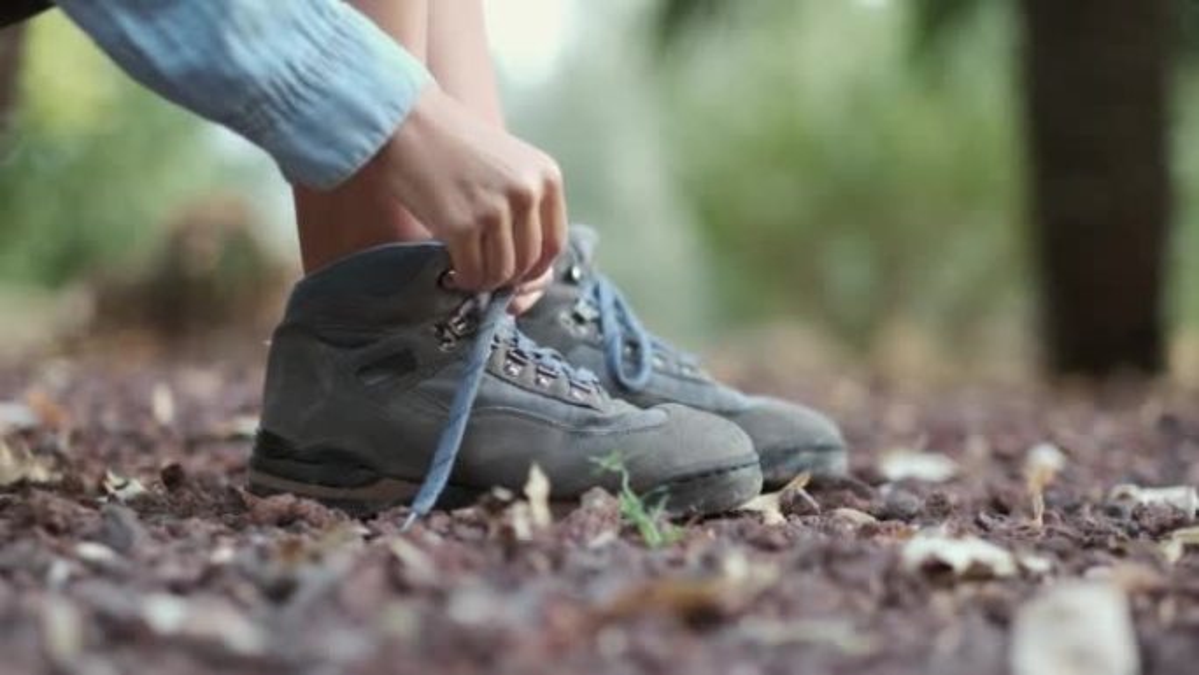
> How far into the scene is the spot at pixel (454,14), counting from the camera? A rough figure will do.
1.7 m
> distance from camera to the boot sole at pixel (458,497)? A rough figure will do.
1.5 m
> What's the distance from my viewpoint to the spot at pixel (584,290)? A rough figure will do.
1.7 m
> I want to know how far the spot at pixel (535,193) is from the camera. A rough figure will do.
1.4 m
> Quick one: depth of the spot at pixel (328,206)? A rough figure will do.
1.5 m
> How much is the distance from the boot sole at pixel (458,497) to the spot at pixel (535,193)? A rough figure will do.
0.2 m
